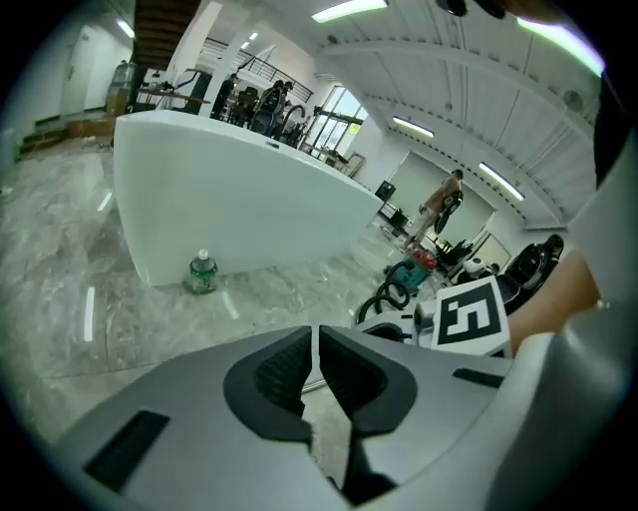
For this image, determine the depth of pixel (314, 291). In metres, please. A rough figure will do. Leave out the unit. 0.89
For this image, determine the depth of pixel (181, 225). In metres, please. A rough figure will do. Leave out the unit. 0.39
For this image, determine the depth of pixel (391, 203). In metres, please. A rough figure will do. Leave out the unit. 4.78
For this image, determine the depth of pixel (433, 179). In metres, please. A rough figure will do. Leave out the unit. 3.85
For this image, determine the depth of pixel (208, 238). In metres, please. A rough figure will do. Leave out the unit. 0.49
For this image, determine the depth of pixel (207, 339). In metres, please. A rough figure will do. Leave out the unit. 0.43
